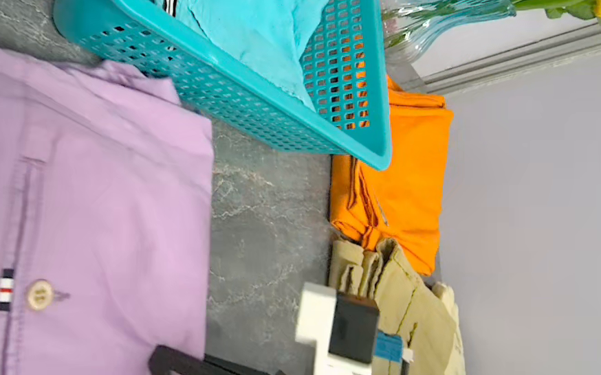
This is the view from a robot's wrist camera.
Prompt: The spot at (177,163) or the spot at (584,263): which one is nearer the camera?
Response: The spot at (177,163).

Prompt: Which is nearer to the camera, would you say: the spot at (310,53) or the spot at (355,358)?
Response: The spot at (355,358).

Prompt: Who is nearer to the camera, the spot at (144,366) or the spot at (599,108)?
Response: The spot at (144,366).

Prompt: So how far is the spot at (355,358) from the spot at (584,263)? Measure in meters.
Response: Roughly 0.678 m.

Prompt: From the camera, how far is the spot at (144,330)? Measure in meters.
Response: Roughly 0.300 m.

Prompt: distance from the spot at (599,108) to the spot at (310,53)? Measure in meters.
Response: Roughly 0.578 m.

